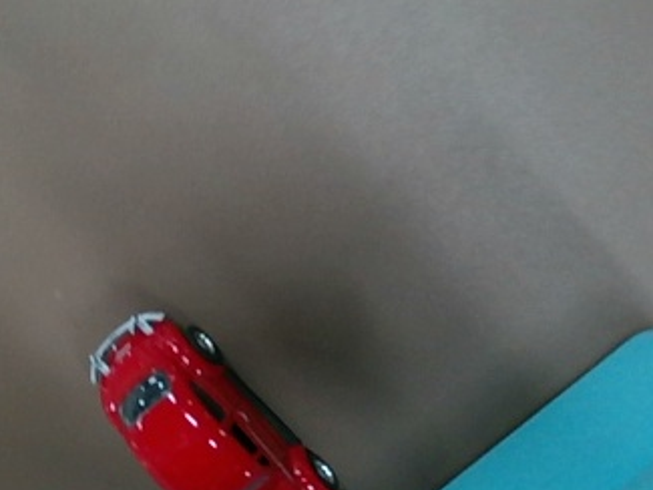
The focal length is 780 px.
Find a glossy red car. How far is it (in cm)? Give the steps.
Pixel: (193, 424)
Opposite edges: (163, 489), (260, 401)
Span in the image = √((260 - 163)² + (489 - 401)²) = 131 px
Real span ≈ 5.0 cm
Distance from the camera = focal length × real span / span in the image = 780 × 5.0 / 131 = 29.8 cm
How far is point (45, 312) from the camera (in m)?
0.31
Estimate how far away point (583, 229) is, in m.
0.28
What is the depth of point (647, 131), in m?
0.27
